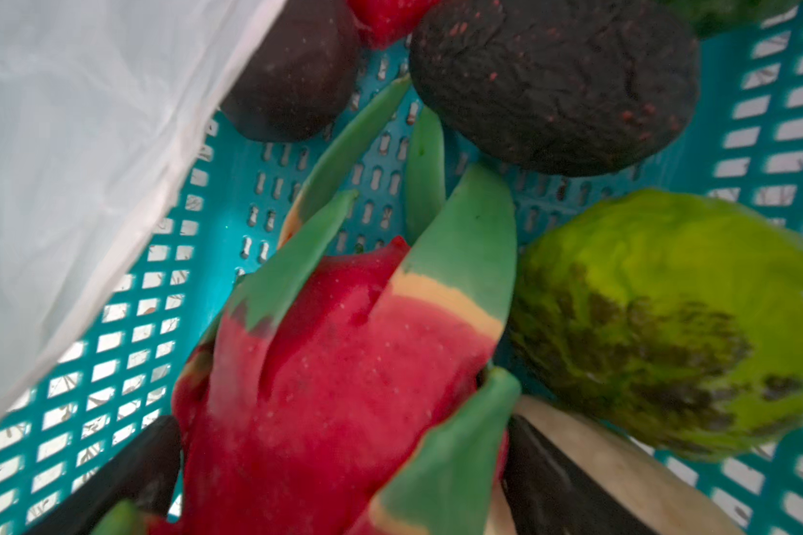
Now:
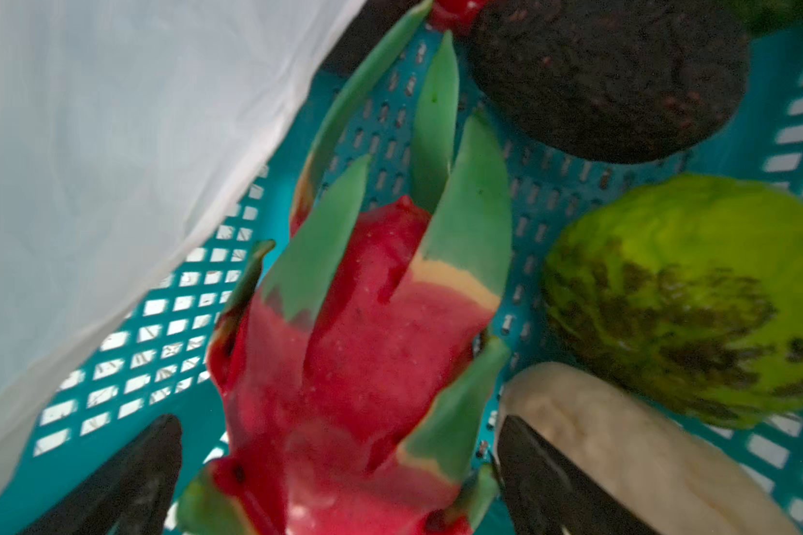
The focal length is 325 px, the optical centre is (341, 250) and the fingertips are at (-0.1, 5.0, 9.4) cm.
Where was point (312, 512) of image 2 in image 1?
out of view
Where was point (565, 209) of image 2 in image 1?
[524, 223]
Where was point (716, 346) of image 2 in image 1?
[690, 386]
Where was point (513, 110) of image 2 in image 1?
[463, 128]
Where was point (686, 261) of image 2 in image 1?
[656, 294]
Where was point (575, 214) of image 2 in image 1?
[534, 230]
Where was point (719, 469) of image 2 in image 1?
[697, 516]
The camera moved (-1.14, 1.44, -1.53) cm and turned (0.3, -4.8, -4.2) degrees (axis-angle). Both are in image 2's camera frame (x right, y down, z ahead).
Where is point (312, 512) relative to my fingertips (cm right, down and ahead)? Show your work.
Match in image 1: out of view, so can't triangulate
Depth by eye ≈ 8.8 cm
Right of the camera ≈ -0.8 cm
Down from the camera ≈ 6.6 cm
From the fingertips = (right, down, depth) − fingertips = (-0.8, 6.6, 8.8) − (-0.1, 5.0, 9.4) = (-0.7, 1.6, -0.6) cm
If I closed now, would that point be between the fingertips? maybe
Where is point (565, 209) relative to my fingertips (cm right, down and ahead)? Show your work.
Match in image 1: (524, 223)
Lens distortion: small
Without the rotation = (524, 223) rotated by (-0.3, 4.8, 4.2) degrees = (563, 239)
Shift in y = 239 − 209 = 30 px
Pixels from centre = 239 − 250 = -11 px
Depth = (focal length × move down − pixels from centre × move ahead) ÷ shift = (325 × 1.44 − (-11) × (-1.53)) ÷ 30 = (468 − 16.83) ÷ 30 = 451.17 ÷ 30 = 15.0 cm
Right of the camera = (x − centre x) × depth ÷ focal length = (565 − 341) × 15.0 ÷ 325 = 10.3 cm
Down from the camera = (y − centre y) × depth ÷ focal length = (209 − 250) × 15.0 ÷ 325 = -1.9 cm
From the fingertips = (right, down, depth) − fingertips = (10.3, -1.9, 15.0) − (-0.1, 5.0, 9.4) = (10.4, -6.9, 5.6) cm
If I closed now, would that point be between the fingertips? no
